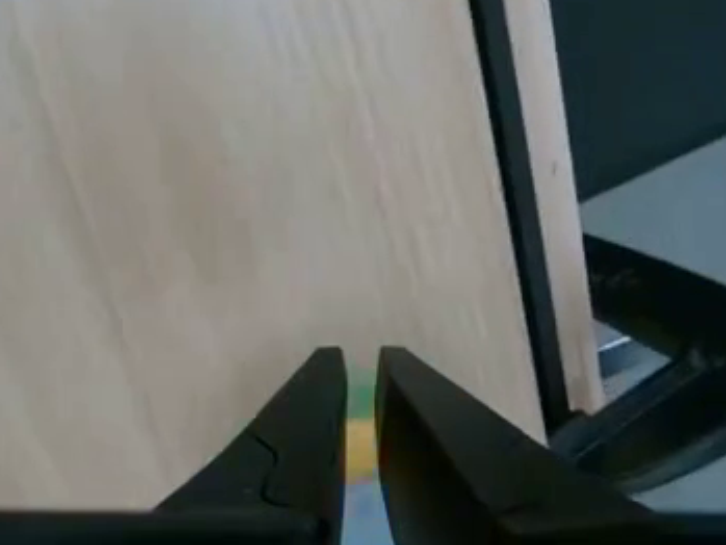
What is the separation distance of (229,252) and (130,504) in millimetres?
59

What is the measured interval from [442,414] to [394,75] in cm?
7.9

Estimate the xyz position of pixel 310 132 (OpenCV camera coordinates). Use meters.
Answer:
(-0.011, -0.028, 0.133)

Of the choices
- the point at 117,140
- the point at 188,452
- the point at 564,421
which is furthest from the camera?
the point at 564,421

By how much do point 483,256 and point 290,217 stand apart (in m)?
0.05

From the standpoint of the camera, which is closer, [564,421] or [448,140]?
[448,140]

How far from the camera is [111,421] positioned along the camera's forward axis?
0.442 ft

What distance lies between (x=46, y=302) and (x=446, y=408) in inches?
3.22

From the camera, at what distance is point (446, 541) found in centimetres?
7.6

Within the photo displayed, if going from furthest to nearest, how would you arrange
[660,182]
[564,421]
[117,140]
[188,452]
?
[660,182] > [564,421] > [188,452] > [117,140]

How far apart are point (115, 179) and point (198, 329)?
0.04 m

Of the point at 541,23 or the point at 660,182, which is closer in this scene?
the point at 541,23

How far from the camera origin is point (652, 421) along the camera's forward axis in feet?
0.67

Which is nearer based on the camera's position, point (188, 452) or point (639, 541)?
point (639, 541)

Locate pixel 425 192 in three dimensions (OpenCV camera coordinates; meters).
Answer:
(0.013, -0.017, 0.146)

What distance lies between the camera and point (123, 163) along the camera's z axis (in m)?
0.12

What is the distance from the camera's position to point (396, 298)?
0.15 meters

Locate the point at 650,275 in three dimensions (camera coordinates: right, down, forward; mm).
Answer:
(104, 1, 258)

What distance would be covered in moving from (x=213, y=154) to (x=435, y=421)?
0.07 meters

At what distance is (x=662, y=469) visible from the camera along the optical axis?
0.642 feet

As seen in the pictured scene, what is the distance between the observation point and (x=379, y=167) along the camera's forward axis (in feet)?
0.46

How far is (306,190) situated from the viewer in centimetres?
13.6

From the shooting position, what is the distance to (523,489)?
6.4cm
